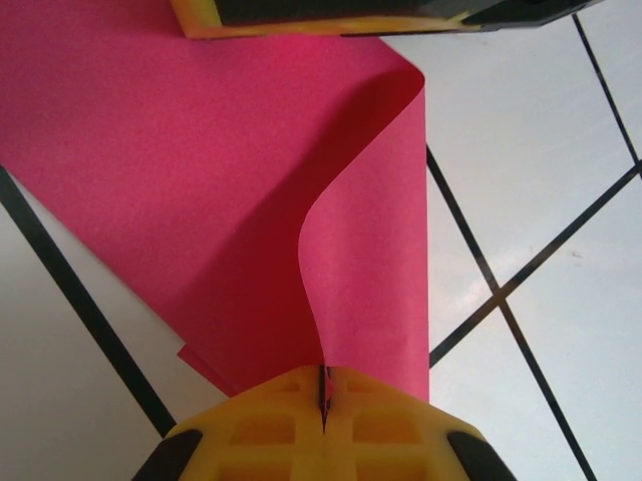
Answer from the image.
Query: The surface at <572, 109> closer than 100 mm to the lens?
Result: No.
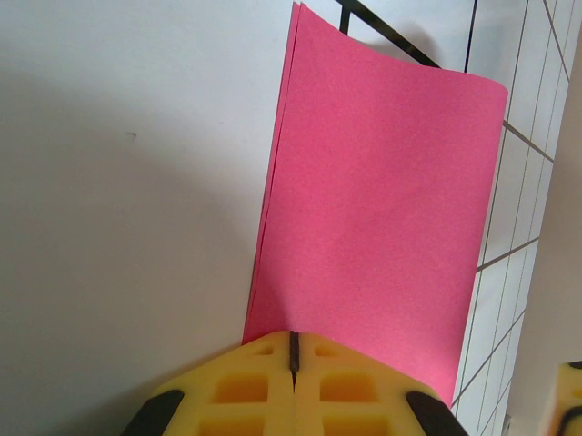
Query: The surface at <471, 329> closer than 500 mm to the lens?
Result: Yes.
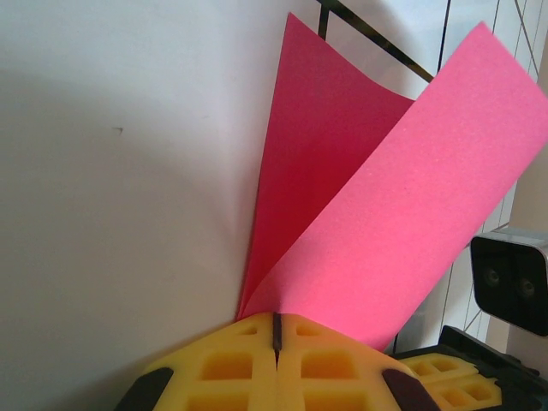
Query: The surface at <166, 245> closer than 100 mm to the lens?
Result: Yes.
